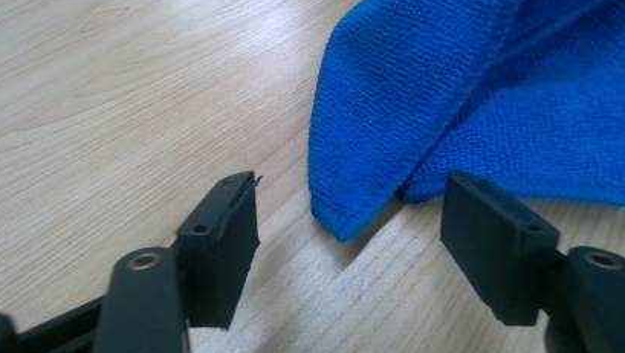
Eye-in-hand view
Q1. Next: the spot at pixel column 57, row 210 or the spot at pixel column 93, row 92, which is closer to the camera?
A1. the spot at pixel column 57, row 210

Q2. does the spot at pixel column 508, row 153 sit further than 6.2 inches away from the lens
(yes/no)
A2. no

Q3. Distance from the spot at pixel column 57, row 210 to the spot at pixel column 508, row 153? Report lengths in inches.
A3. 6.8 inches

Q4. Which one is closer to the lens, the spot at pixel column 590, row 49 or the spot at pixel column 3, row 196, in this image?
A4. the spot at pixel column 590, row 49

